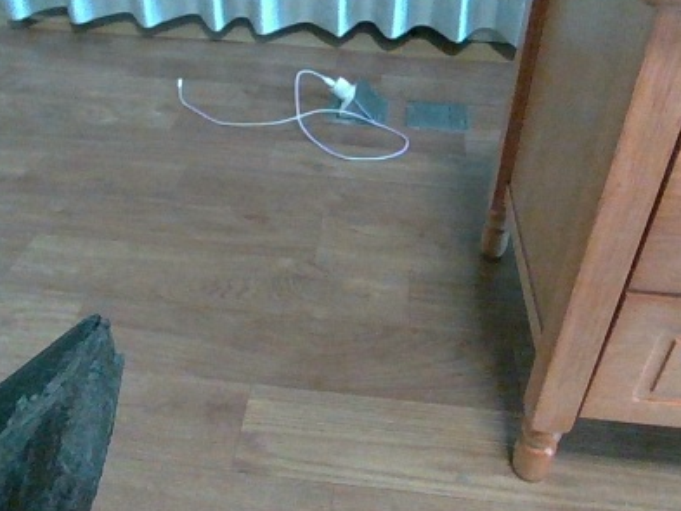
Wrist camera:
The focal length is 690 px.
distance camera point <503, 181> 92.3 cm.
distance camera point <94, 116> 127.6 cm.
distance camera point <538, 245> 71.1 cm.
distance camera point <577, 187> 55.9 cm.
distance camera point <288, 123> 129.4 cm.
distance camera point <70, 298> 90.5 cm.
